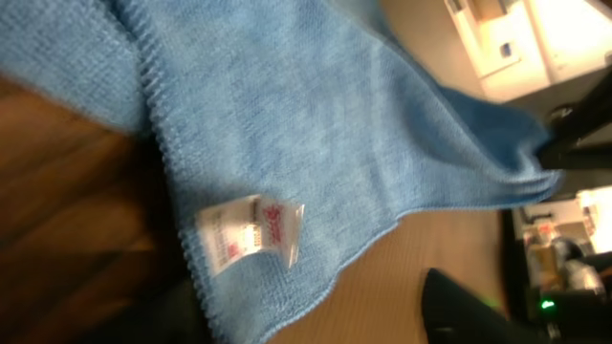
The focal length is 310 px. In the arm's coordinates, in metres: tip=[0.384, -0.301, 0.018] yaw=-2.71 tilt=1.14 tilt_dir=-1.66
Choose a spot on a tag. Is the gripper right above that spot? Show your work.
Tag: pixel (247, 225)
Spot straight below the gripper: (253, 287)
Gap right in the picture ≈ -0.009 m
Gap up in the picture ≈ 0.019 m
Picture right, in the arm's axes = (cos(yaw), sin(yaw)) = (cos(-2.71), sin(-2.71)) = (-0.908, -0.418)
Picture up, in the arm's axes = (-sin(yaw), cos(yaw)) = (0.418, -0.908)
Move = gap right · picture right + gap up · picture up = -0.009 · (-0.908, -0.418) + 0.019 · (0.418, -0.908) = (0.016, -0.013) m
Goal = tip + move = (0.384, -0.301) + (0.016, -0.013) = (0.400, -0.314) m
Length of the move = √(0.016² + (-0.013)²) = 0.021 m
Lined up (within 0.02 m)? 0.021 ≥ 0.02, so no
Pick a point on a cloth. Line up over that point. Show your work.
Cloth: pixel (300, 115)
Spot straight below the gripper: (253, 287)
Gap right in the picture ≈ 0.017 m
Gap up in the picture ≈ 0.082 m
Picture right, in the arm's axes = (cos(yaw), sin(yaw)) = (cos(-2.71), sin(-2.71)) = (-0.908, -0.418)
Picture up, in the arm's axes = (-sin(yaw), cos(yaw)) = (0.418, -0.908)
Move = gap right · picture right + gap up · picture up = 0.017 · (-0.908, -0.418) + 0.082 · (0.418, -0.908) = (0.019, -0.082) m
Goal = tip + move = (0.384, -0.301) + (0.019, -0.082) = (0.403, -0.383) m
Length of the move = √(0.019² + (-0.082)²) = 0.084 m
Lined up already (within 0.02 m)? 0.084 ≥ 0.02, so no
